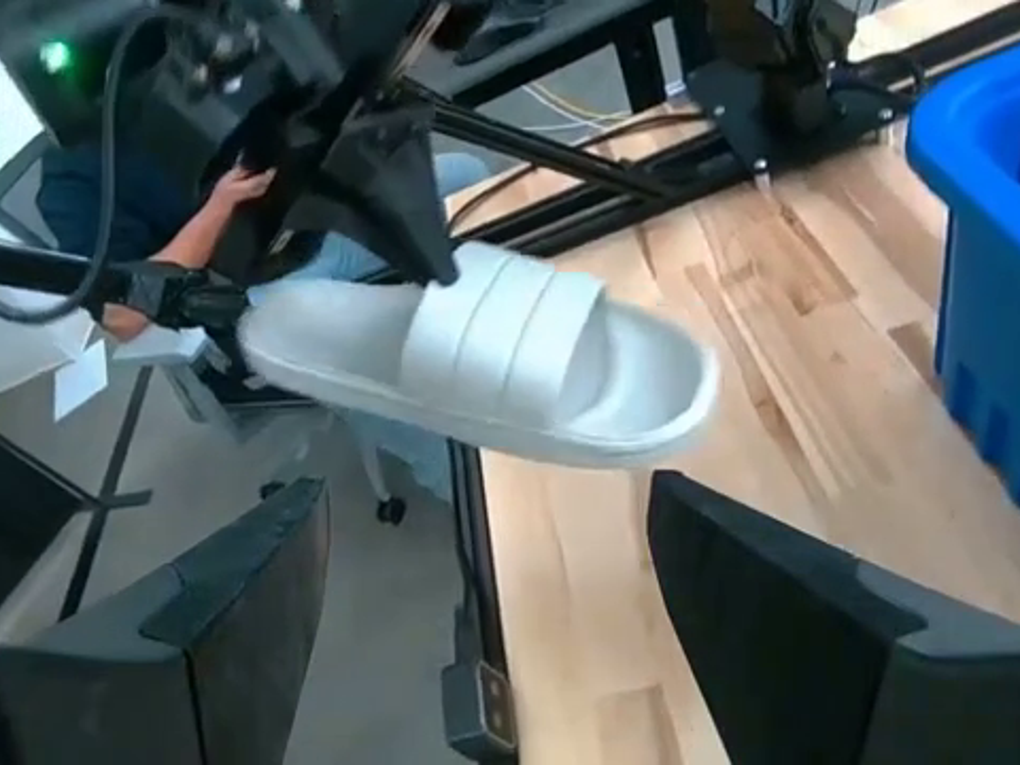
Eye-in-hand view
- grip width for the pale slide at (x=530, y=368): 8 centimeters
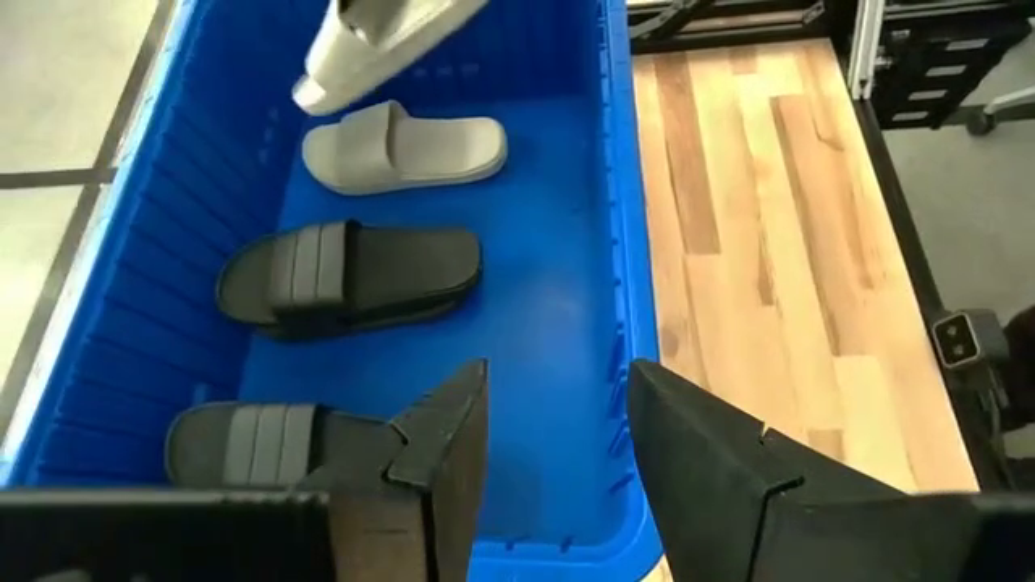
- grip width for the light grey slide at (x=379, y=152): 11 centimeters
